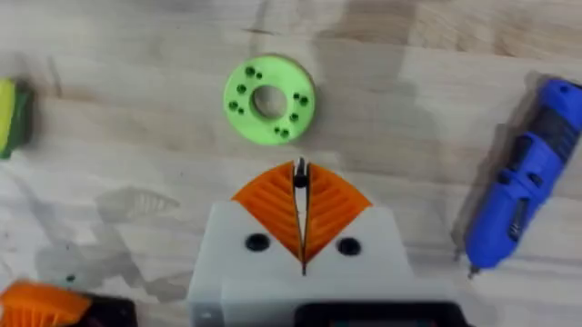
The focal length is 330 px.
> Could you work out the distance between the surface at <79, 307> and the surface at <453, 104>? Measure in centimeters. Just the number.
37.2
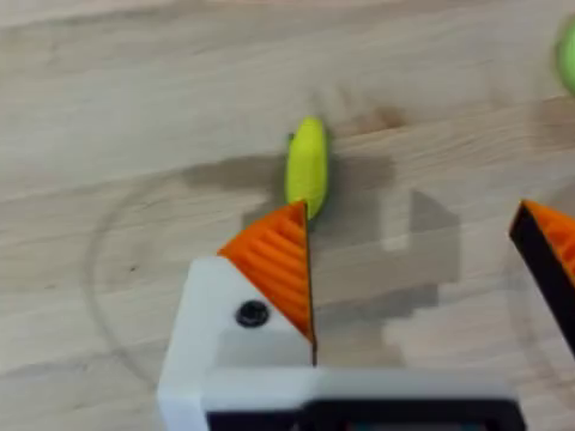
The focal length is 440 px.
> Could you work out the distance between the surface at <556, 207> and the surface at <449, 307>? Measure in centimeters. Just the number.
13.4
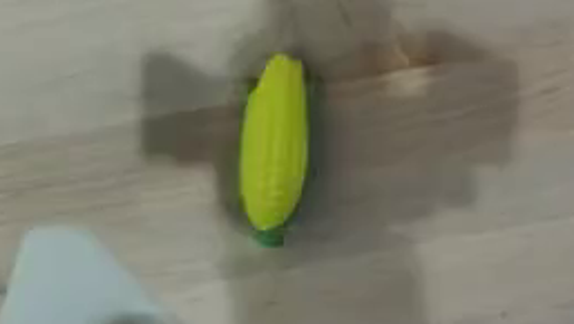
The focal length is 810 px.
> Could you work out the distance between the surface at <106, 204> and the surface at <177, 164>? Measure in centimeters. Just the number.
4.2
